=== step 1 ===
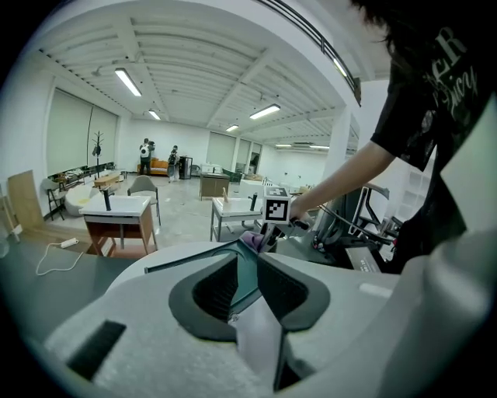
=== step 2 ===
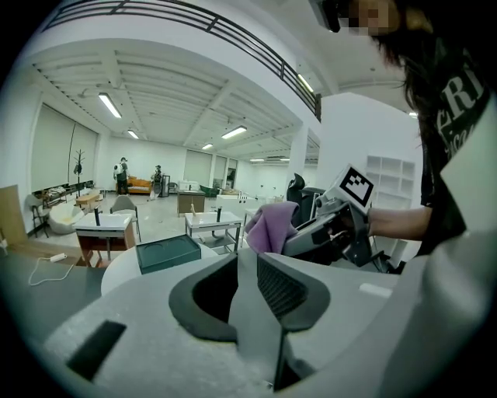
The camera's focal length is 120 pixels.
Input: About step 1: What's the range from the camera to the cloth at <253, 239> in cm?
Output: 32
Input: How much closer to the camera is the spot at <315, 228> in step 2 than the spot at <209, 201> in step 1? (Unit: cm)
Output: 304
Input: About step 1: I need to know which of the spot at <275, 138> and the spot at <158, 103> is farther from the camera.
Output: spot at <275, 138>
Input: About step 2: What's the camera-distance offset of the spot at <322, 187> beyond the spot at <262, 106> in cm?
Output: 44
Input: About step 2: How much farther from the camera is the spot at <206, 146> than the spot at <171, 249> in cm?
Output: 418
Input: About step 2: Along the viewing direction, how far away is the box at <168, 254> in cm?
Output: 37
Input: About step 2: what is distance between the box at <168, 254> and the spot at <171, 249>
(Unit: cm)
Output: 4
